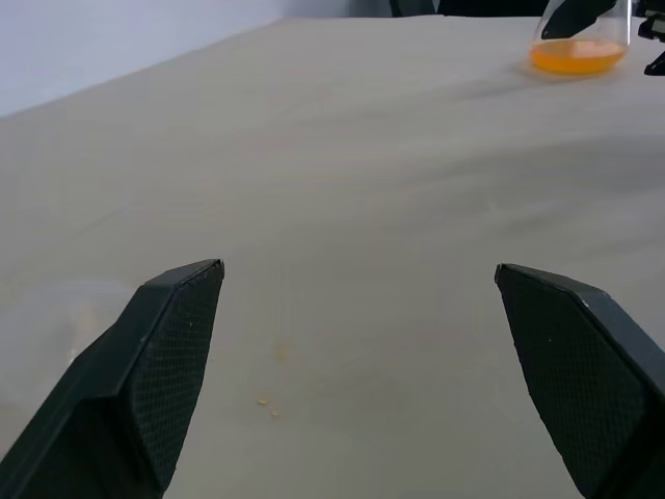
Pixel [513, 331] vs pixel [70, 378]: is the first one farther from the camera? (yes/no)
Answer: Yes.
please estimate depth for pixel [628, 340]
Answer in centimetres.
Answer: 6
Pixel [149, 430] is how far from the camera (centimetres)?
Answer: 6
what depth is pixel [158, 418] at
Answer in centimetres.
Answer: 7
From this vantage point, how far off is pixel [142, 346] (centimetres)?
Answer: 6
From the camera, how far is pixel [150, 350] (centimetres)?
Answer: 6
